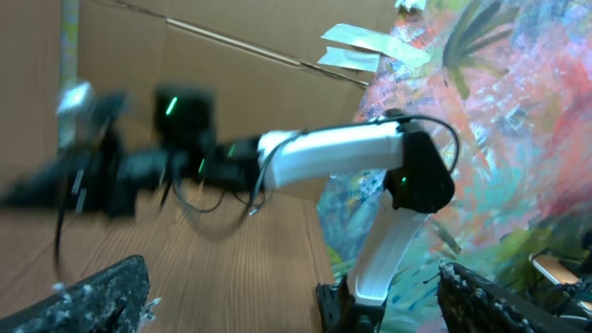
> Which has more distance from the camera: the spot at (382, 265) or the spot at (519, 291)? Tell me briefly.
The spot at (519, 291) is more distant.
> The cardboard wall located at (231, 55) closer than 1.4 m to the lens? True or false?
True.
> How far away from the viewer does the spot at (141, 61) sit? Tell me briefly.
Around 0.832 m.
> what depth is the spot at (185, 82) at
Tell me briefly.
The depth is 0.872 m.
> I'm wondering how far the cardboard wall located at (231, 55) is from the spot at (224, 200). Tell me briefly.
Straight line: 0.425 m.
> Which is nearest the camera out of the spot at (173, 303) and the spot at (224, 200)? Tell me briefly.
I'd say the spot at (173, 303).
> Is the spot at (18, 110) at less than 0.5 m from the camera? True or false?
False.
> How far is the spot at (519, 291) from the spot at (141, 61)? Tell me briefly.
Just about 1.843 m.
